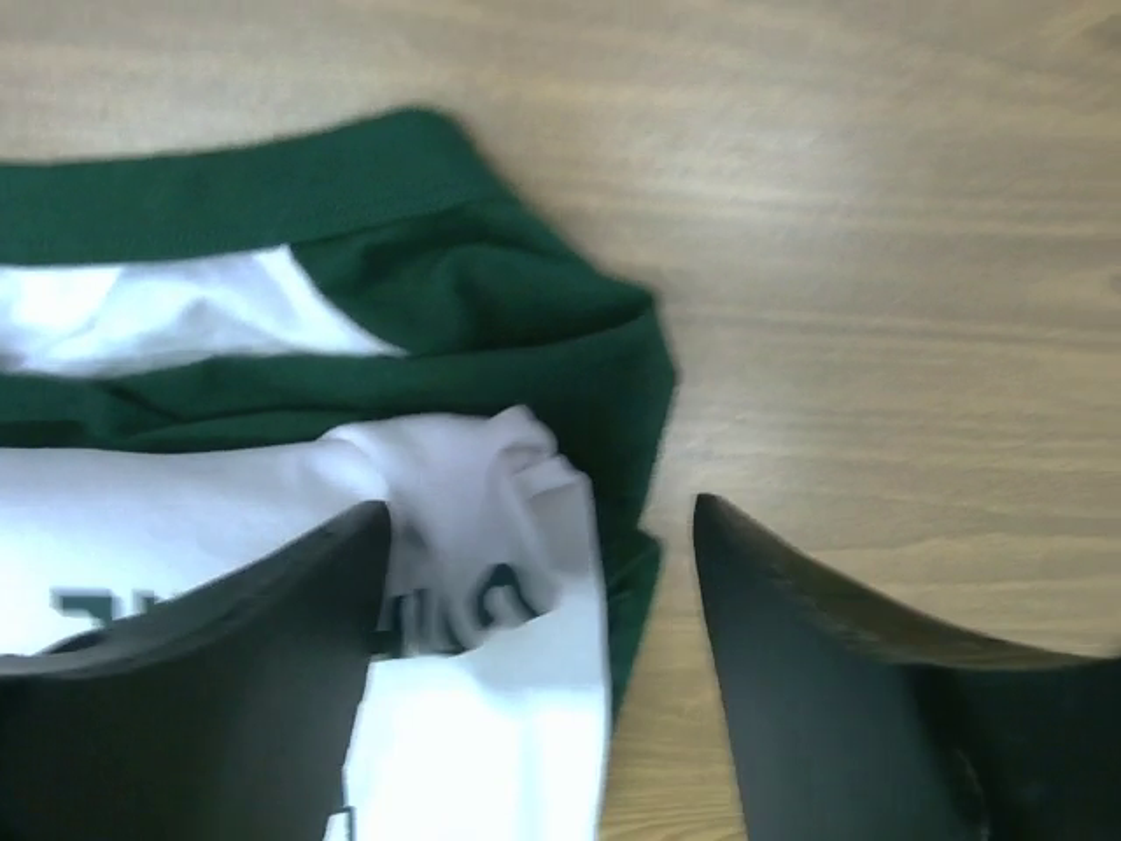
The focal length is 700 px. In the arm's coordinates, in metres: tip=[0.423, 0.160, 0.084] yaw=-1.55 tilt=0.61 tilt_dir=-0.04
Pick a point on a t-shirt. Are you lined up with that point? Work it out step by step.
T-shirt: at (473, 491)
Going straight down, the gripper lands at: (539, 498)
Error right in the picture ≈ -0.015 m
Error up in the picture ≈ 0.003 m
Picture right, in the arm's axes = (cos(yaw), sin(yaw)) = (cos(-1.55), sin(-1.55)) = (0.021, -1.000)
Picture up, in the arm's axes = (-sin(yaw), cos(yaw)) = (1.000, 0.021)
Move = error right × picture right + error up × picture up = -0.015 × (0.021, -1.000) + 0.003 × (1.000, 0.021) = (0.003, 0.015) m
Goal = tip + move = (0.423, 0.160) + (0.003, 0.015) = (0.426, 0.175) m
Length of the move = √(0.003² + 0.015²) = 0.015 m
Lined up (within 0.02 m)? 0.015 < 0.02, so yes
